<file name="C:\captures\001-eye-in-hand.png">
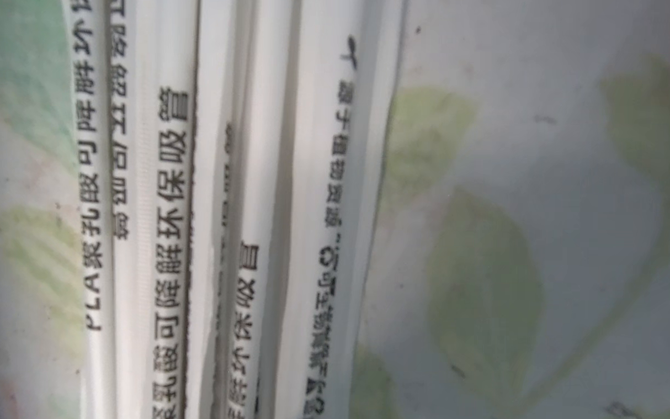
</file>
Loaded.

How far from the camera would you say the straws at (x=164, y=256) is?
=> 79 mm
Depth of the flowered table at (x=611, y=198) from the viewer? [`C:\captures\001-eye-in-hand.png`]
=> 89 mm
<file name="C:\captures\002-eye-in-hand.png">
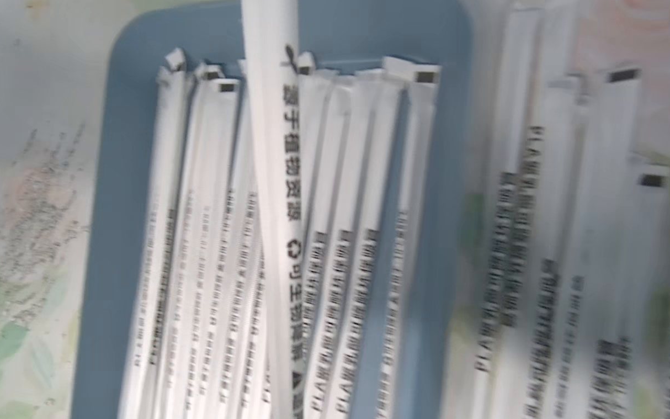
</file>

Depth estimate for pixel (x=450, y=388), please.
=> 188 mm
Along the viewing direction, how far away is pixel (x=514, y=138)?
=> 203 mm
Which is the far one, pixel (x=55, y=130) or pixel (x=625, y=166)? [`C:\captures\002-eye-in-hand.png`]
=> pixel (x=55, y=130)
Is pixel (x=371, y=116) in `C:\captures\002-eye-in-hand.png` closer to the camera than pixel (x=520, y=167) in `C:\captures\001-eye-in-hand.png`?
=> nope
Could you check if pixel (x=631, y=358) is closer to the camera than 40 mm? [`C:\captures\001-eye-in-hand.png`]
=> nope
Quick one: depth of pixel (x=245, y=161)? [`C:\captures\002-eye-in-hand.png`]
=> 214 mm
